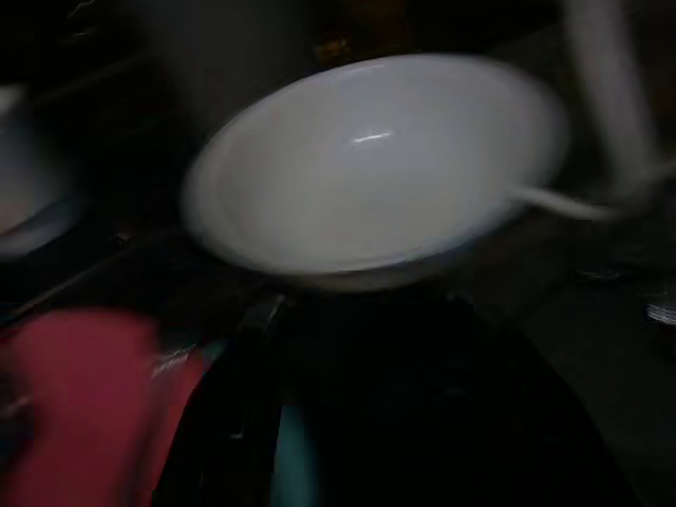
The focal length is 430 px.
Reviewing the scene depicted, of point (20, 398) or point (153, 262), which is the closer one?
point (20, 398)

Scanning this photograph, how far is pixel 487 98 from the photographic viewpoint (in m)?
0.20

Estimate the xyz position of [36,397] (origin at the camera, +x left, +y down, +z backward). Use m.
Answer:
(0.118, 0.057, -0.167)

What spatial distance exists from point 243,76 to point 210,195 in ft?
0.40

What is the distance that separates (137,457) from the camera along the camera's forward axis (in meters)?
0.14

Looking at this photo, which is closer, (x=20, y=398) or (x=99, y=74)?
(x=20, y=398)

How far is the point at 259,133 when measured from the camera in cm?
23.6

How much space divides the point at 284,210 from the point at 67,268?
150 millimetres

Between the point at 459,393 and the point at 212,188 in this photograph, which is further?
the point at 212,188

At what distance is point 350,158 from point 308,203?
0.121ft

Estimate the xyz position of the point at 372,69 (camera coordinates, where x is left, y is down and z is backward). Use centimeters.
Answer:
(-1.7, -10.1, -23.9)

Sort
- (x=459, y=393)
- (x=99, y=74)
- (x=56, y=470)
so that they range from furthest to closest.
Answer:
1. (x=99, y=74)
2. (x=56, y=470)
3. (x=459, y=393)

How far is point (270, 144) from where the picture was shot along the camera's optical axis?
23.8 centimetres

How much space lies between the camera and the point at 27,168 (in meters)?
0.27

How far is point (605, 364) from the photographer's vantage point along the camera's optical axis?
0.16 metres

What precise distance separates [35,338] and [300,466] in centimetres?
13.3

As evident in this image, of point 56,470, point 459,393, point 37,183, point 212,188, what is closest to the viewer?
point 459,393

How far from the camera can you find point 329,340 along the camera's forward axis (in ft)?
0.47

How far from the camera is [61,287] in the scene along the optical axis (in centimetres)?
25.2

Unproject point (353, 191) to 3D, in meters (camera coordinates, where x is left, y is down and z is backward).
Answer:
(-0.006, -0.032, -0.232)

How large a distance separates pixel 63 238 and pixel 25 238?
0.02 meters

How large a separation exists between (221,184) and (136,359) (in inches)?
3.48

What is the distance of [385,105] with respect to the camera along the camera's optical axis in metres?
0.24
